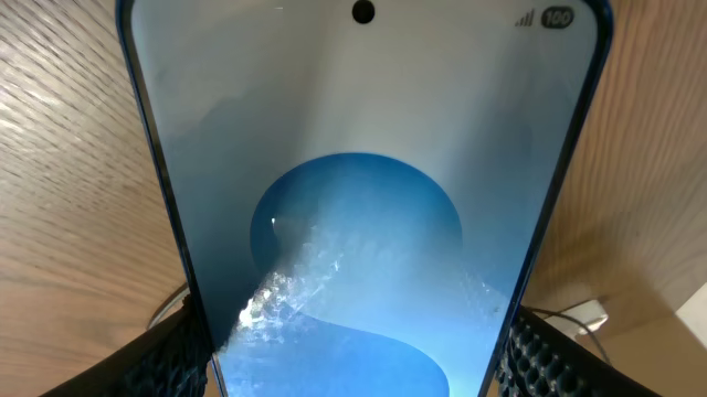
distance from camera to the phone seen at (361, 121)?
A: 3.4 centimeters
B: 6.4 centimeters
B: 6.4 centimeters

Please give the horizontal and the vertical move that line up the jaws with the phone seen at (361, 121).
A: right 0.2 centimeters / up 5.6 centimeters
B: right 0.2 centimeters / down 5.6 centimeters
A: right 0.2 centimeters / up 5.6 centimeters

